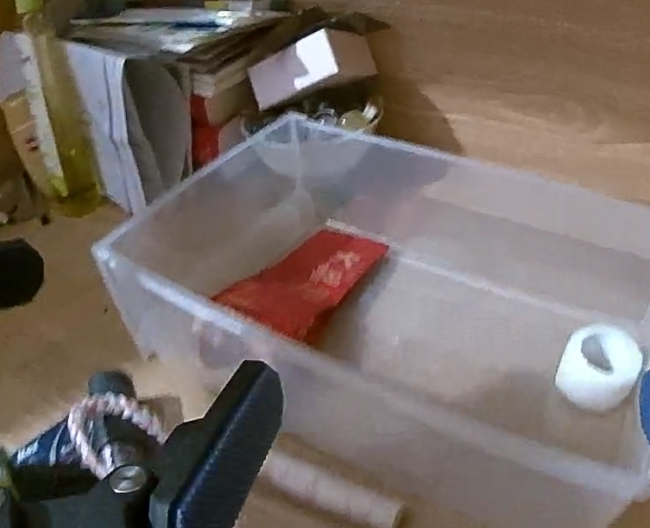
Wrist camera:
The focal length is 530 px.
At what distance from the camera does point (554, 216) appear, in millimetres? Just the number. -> 265
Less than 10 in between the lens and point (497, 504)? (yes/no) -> Yes.
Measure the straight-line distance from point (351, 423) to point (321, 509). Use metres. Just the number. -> 0.051
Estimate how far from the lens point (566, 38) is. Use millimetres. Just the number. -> 319
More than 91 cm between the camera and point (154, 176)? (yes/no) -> No.
